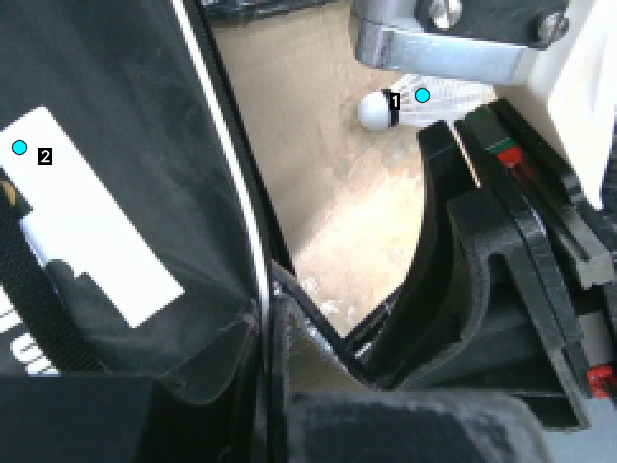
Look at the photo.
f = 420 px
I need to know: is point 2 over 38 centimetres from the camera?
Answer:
no
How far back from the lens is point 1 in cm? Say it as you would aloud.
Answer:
twenty-seven centimetres
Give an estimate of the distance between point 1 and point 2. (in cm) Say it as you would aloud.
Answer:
twenty-three centimetres
